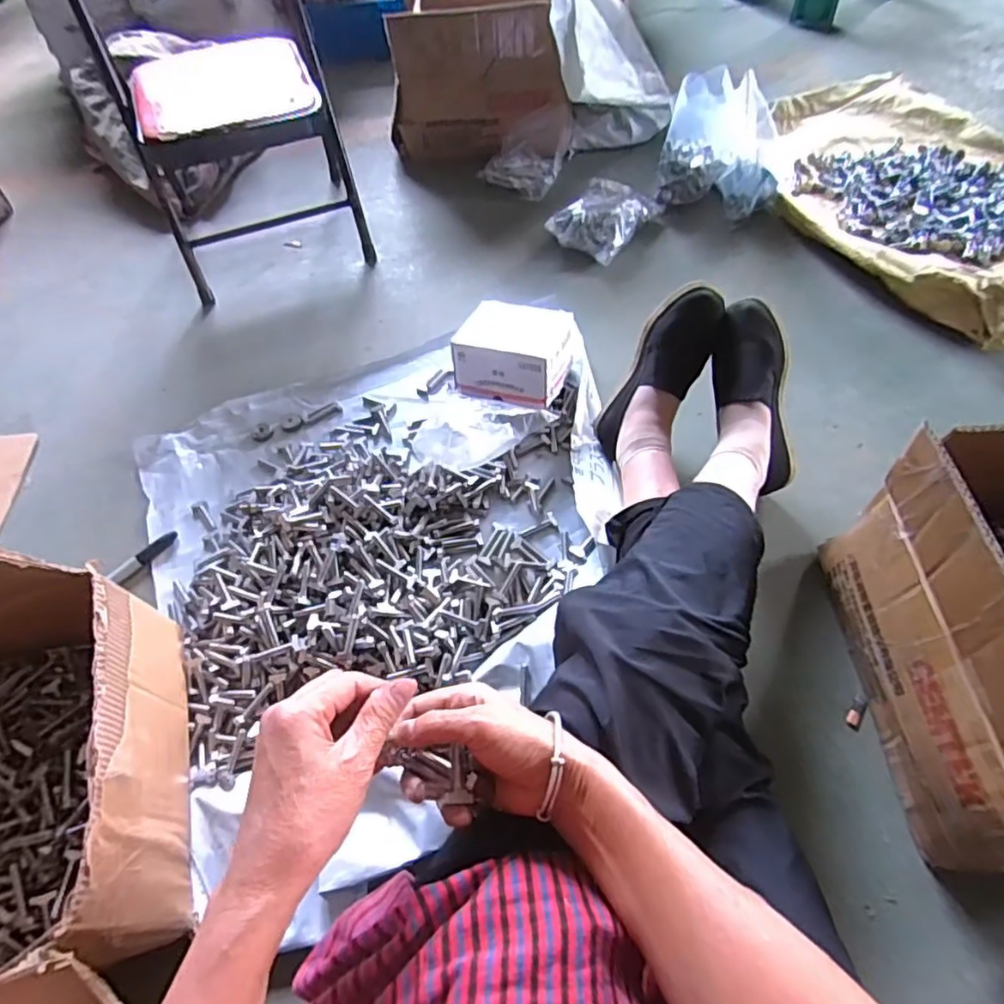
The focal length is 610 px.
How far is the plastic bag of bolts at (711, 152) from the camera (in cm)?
110.0
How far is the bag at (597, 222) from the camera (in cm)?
112.0
